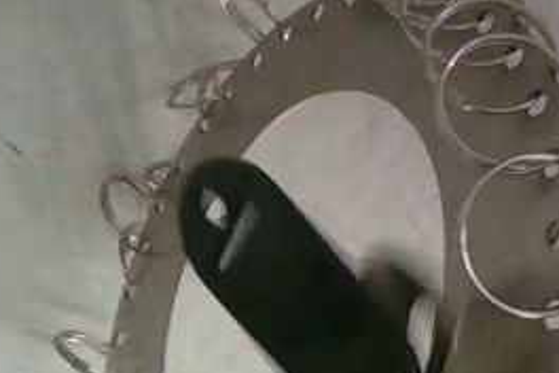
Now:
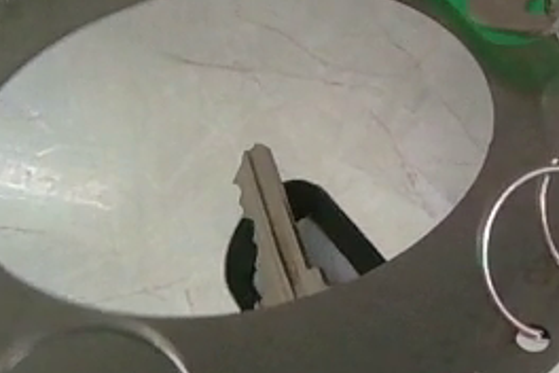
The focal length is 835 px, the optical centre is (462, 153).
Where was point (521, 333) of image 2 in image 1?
moved
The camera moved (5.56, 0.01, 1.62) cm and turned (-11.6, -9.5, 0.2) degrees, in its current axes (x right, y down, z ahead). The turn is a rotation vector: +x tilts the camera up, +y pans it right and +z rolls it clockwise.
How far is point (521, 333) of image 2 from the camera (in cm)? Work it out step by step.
Same point in image 1: it moved, so can't triangulate
Estimated depth ≈ 11.6 cm
